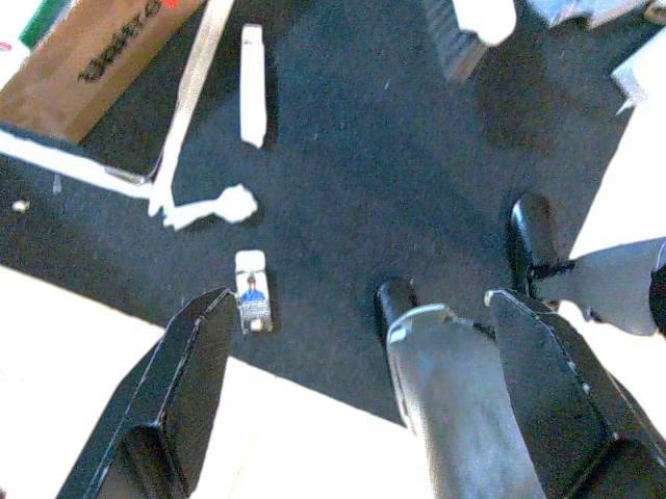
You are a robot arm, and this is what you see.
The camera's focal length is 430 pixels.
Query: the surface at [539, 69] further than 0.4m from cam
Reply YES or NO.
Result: YES
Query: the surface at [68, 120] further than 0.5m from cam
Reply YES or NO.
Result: YES
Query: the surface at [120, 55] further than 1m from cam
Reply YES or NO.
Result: NO
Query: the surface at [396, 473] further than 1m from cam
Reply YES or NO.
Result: NO
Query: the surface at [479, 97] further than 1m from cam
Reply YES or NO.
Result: NO
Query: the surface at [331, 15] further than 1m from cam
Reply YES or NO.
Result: NO
